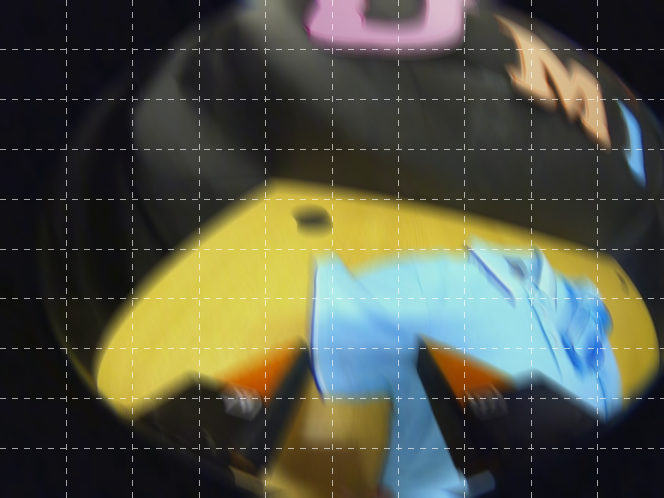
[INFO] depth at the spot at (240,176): 0.39m
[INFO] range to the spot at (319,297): 0.19m
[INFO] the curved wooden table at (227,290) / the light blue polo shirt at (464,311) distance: 0.23m
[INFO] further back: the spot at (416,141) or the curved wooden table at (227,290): the spot at (416,141)
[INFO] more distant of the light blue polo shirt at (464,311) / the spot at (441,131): the spot at (441,131)
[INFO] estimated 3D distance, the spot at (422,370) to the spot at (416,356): 0.02m
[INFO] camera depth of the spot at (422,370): 0.11m
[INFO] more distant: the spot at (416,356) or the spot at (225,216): the spot at (225,216)
